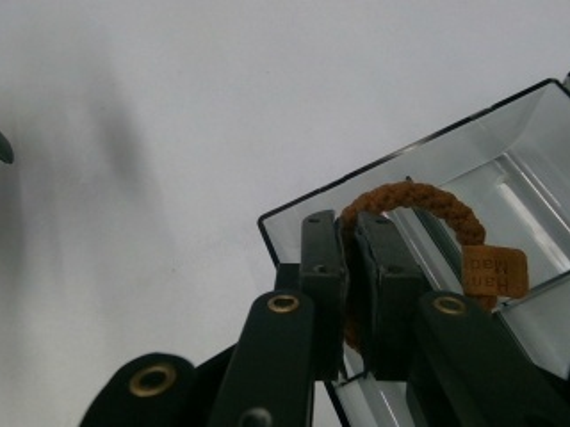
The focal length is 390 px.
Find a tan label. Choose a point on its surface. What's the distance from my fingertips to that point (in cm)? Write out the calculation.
Where the fingertips would meet: pixel (334, 235), depth ≈ 11.2 cm
Tan label: pixel (496, 271), depth ≈ 8.5 cm
Forward = object depth - fingertip depth = 8.5 - 11.2 = -2.7 cm
Right of the fingertips ≈ 3.3 cm
Down from the fingertips ≈ 0.6 cm
Straight-line distance = √(forward² + right² + down²) = √((-2.7)² + 3.3² + 0.6²) = 4.3 cm
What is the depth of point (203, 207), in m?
0.20
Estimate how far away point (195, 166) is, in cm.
21.5
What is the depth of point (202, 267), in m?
0.19
